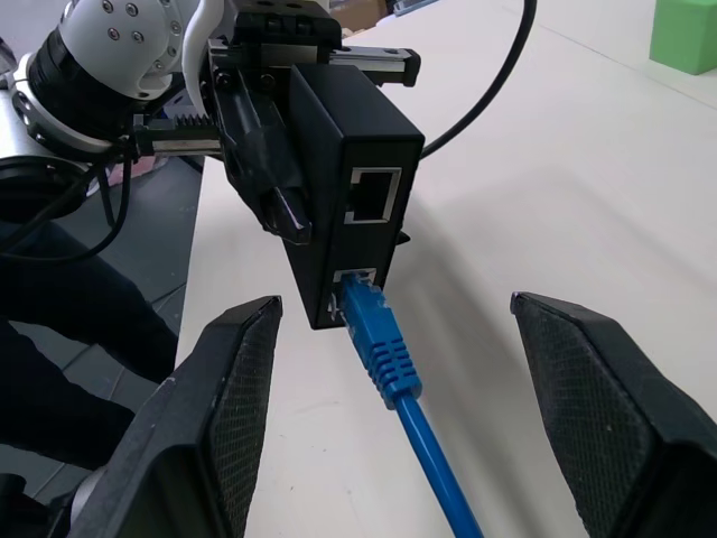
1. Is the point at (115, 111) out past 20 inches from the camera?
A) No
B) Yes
A)
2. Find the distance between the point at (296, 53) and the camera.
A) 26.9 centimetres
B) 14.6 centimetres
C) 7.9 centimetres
B)
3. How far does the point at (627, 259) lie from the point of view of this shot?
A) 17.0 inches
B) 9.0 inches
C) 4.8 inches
B)
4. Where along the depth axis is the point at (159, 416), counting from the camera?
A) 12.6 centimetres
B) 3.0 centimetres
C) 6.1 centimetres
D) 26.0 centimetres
C)
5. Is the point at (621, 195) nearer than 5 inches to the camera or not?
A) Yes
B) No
B)
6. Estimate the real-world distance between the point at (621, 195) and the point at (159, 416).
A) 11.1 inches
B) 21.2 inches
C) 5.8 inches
A)
